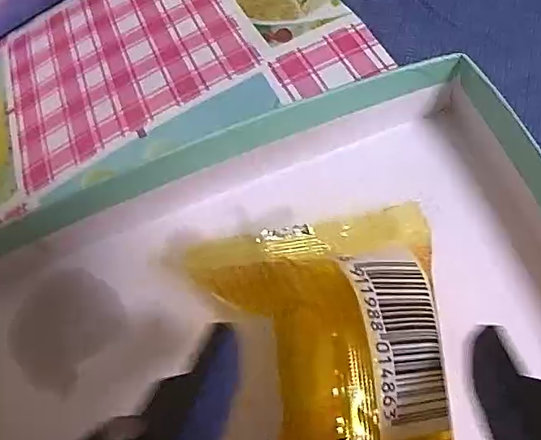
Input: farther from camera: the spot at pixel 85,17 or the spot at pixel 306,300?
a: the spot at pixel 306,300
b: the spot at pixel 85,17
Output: b
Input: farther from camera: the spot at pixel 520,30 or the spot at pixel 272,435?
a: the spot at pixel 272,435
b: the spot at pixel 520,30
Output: b
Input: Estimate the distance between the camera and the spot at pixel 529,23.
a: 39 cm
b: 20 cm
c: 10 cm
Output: b
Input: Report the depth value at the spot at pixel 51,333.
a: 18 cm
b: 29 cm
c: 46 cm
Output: a
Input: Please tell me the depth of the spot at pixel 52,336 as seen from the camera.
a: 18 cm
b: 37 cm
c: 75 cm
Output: a
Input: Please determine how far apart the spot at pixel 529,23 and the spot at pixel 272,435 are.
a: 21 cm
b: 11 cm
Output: a
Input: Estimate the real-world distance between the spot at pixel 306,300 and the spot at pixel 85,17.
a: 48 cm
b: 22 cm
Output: b
